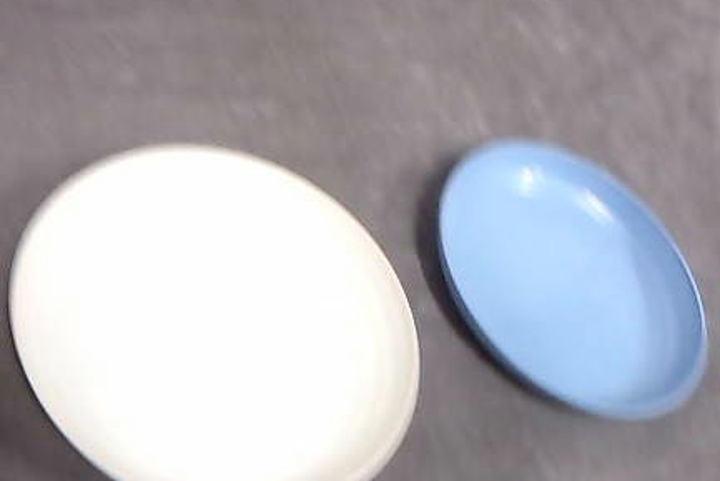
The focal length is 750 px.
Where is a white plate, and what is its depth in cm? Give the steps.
Location: (212, 328)
Edge pixels: (39, 210), (391, 457)
Span in the image = sqrt((391 - 39)^2 + (457 - 210)^2) = 430 px
Real span ≈ 20.4 cm
Distance from the camera = focal length * real span / span in the image = 750 * 20.4 / 430 = 35.6 cm
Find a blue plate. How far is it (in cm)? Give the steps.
Location: (572, 275)
Edge pixels: (453, 166), (686, 399)
Span in the image = sqrt((686 - 453)^2 + (399 - 166)^2) = 330 px
Real span ≈ 20.3 cm
Distance from the camera = focal length * real span / span in the image = 750 * 20.3 / 330 = 46.1 cm
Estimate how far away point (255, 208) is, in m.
0.419
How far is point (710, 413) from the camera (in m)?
0.504
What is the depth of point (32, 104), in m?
0.408
